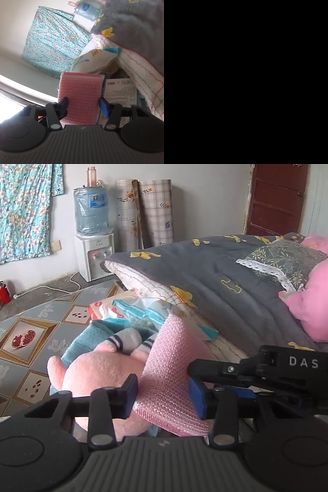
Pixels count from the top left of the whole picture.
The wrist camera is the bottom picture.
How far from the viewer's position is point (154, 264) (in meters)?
0.49

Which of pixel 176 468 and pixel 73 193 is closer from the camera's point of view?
pixel 176 468

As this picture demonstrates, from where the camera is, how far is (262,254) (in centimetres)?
53.4

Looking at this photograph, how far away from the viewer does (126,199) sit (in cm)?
137.9

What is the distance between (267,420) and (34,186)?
5.725 feet

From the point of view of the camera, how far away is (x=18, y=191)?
0.97m

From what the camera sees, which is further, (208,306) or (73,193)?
(73,193)

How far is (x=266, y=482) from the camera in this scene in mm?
38

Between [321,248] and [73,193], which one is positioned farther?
[73,193]

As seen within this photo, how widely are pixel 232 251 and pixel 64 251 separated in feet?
4.60

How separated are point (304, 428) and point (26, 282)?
1.86m

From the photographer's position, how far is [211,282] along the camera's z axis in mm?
462

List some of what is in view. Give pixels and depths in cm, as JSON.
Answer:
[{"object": "pink bubble-wrap sheet", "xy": [169, 386], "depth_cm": 15.0}]

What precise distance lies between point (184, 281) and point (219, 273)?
0.436 feet

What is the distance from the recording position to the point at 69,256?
1537mm

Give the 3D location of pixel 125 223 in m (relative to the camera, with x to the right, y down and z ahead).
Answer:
(-0.307, -0.837, 1.497)

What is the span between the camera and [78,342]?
19.9cm

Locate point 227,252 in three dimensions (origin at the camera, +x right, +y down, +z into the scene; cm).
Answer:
(21.2, -25.3, 63.4)
